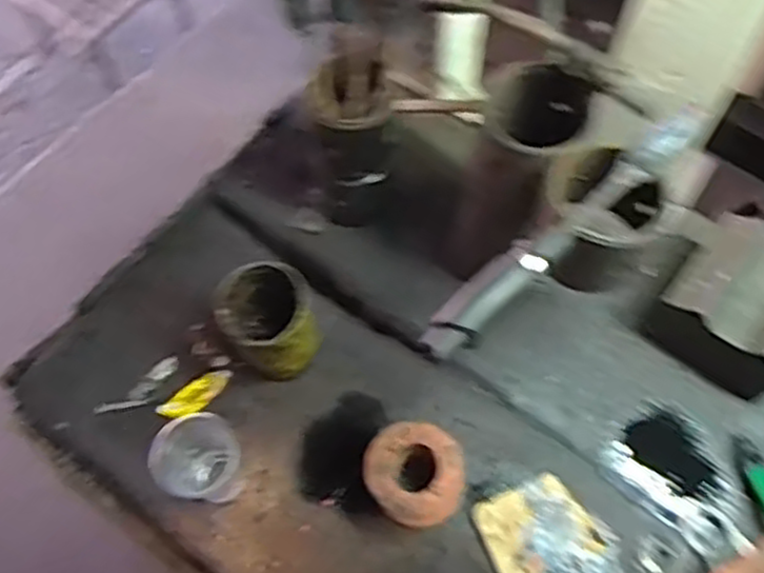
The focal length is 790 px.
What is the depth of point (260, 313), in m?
0.686
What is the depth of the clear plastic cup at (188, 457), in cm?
68.0
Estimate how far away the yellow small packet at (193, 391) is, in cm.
75.8
